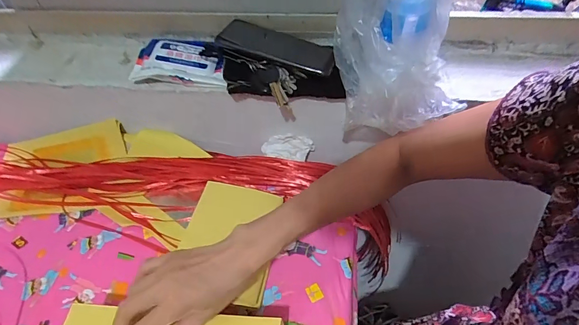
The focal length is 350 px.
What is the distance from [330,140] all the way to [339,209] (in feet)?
0.633

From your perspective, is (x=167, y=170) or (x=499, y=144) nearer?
(x=499, y=144)

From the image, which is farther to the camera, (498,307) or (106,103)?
(106,103)

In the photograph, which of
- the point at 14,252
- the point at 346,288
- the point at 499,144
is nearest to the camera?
the point at 499,144

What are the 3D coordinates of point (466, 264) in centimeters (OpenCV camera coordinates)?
(40.0, 23.0, 79.9)

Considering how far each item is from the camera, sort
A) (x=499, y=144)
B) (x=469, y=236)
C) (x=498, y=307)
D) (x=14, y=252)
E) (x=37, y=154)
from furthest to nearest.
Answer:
1. (x=469, y=236)
2. (x=37, y=154)
3. (x=14, y=252)
4. (x=498, y=307)
5. (x=499, y=144)

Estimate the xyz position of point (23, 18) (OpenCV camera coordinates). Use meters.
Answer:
(-0.482, -0.261, 0.640)

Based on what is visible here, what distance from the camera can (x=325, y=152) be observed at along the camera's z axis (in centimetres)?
58.4

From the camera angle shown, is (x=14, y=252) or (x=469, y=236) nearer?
(x=14, y=252)

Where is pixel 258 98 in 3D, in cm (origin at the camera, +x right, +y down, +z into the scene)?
(-4.6, -9.5, 52.9)

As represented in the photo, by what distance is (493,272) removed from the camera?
31.23 inches

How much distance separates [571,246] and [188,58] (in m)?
0.526

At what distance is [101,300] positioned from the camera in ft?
1.529

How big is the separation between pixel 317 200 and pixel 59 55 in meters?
0.541

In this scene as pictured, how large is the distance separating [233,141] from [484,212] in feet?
1.637

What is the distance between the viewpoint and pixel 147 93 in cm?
55.6

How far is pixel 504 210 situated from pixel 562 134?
48.5 centimetres

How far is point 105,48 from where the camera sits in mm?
624

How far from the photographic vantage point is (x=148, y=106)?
578mm

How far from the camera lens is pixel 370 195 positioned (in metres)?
0.398

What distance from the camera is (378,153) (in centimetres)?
40.5

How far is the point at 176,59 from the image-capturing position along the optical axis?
0.538 m

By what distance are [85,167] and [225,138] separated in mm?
232
